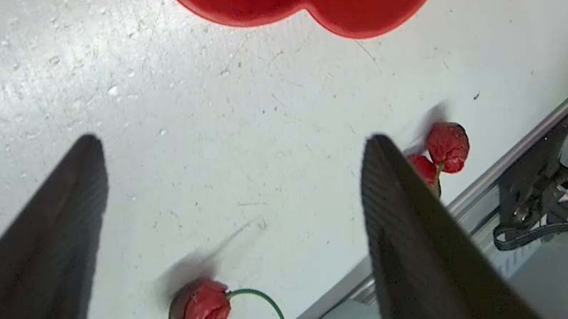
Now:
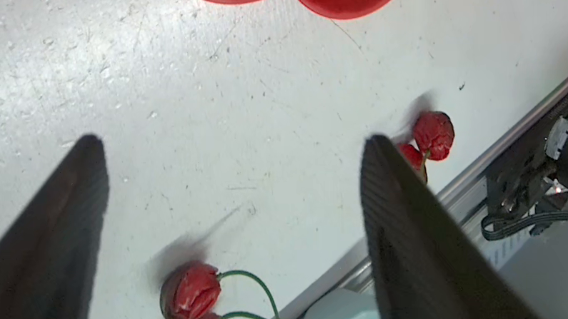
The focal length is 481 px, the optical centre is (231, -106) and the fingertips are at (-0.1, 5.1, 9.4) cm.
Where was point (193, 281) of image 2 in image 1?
[203, 300]
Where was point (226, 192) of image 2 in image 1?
[237, 208]
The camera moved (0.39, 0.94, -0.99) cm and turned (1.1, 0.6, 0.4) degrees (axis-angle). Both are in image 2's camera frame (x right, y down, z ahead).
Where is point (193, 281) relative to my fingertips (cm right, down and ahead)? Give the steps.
Same point in image 1: (203, 300)
Lens distortion: small
Corrected for the turn = (203, 300) rotated by (-1.1, -0.6, -0.4) degrees = (200, 317)
Shift in y = 317 - 281 = 36 px
Pixels from centre = 317 - (-106) = 423 px
Depth = (focal length * move down - pixels from centre * move ahead) / shift = (481 * 0.94 - 423 * (-0.99)) / 36 = (452.14 - (-418.77)) / 36 = 870.91 / 36 = 24.2 cm
Right of the camera: about -1.9 cm
Down from the camera: about 18.3 cm
Offset = (right, down, depth) - fingertips = (-1.9, 18.3, 24.2) - (-0.1, 5.1, 9.4) = (-1.8, 13.2, 14.8) cm
Between the fingers? no
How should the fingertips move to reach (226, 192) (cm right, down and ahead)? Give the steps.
Same point in image 1: (237, 208)
Lens distortion: small
Corrected for the turn = (237, 208) rotated by (-1.1, -0.6, -0.4) degrees = (234, 221)
Shift in y = 221 - 192 = 29 px
Pixels from centre = 221 - (-106) = 327 px
Depth = (focal length * move down - pixels from centre * move ahead) / shift = (481 * 0.94 - 327 * (-0.99)) / 29 = (452.14 - (-323.73)) / 29 = 775.87 / 29 = 26.8 cm
Right of the camera: about -0.3 cm
Down from the camera: about 15.5 cm
Offset = (right, down, depth) - fingertips = (-0.3, 15.5, 26.8) - (-0.1, 5.1, 9.4) = (-0.2, 10.4, 17.4) cm
Between the fingers? no
